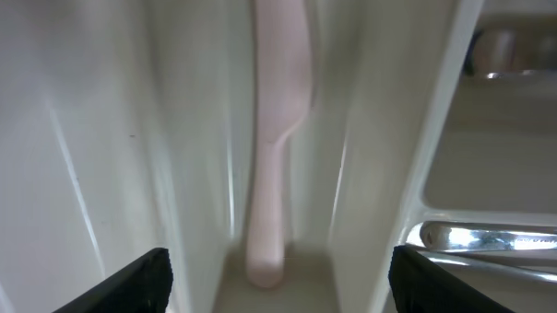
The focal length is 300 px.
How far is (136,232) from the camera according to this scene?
0.552 ft

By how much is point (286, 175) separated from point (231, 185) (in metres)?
0.028

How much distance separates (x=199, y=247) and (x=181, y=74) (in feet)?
0.317

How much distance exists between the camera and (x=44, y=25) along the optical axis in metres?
0.120

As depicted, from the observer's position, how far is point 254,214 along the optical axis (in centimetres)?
15.8

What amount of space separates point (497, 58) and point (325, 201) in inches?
3.73

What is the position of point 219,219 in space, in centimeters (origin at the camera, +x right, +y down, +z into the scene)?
(-3.1, 3.4, 16.1)

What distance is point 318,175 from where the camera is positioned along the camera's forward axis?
5.74 inches

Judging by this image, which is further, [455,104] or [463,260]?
[463,260]

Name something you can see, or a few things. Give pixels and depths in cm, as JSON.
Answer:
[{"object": "container", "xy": [99, 129], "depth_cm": 14.0}, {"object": "pale pink utensil", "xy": [275, 129], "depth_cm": 13.6}]

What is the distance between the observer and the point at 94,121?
5.45 inches

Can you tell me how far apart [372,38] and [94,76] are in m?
0.117

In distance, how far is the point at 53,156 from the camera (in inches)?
5.77

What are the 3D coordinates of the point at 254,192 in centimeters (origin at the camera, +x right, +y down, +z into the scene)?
(-1.2, 1.8, 15.2)

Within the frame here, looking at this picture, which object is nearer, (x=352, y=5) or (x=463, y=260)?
(x=352, y=5)

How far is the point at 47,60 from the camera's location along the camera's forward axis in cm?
12.6

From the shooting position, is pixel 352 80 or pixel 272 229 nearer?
pixel 352 80

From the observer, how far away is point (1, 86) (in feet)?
0.421
